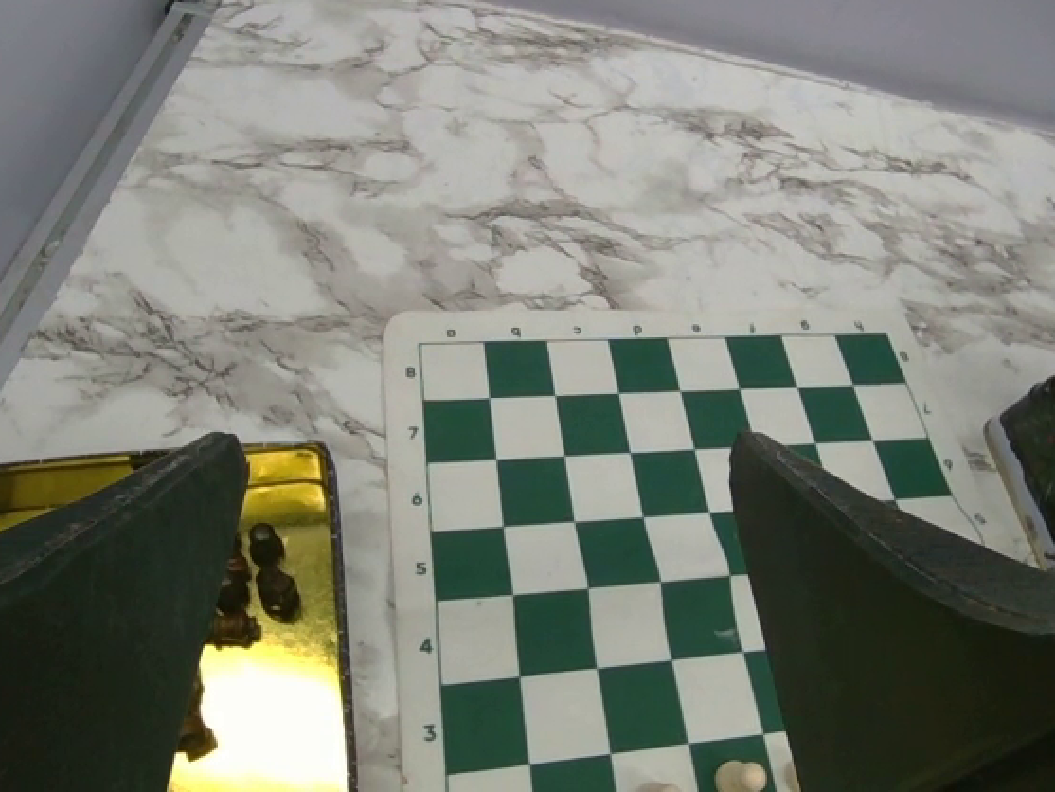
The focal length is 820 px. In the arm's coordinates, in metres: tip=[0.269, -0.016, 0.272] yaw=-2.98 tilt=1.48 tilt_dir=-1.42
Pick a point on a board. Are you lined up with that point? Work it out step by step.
Board: at (586, 683)
Going straight down, the gripper lands at: (418, 721)
Offset right in the image: about 0.077 m
Offset up in the image: about 0.018 m
Image right, in the arm's axes = (cos(yaw), sin(yaw)) = (cos(-2.98), sin(-2.98)) = (-0.987, -0.161)
Image up, in the arm's axes = (-sin(yaw), cos(yaw)) = (0.161, -0.987)
Move = offset right * image right + offset up * image up = 0.077 * (-0.987, -0.161) + 0.018 * (0.161, -0.987) = (-0.073, -0.030) m
Goal = tip + move = (0.269, -0.016) + (-0.073, -0.030) = (0.196, -0.046) m
Length of the move = sqrt((-0.073)^2 + (-0.030)^2) = 0.079 m
Lined up (within 0.02 m)? 0.079 >= 0.02, so no
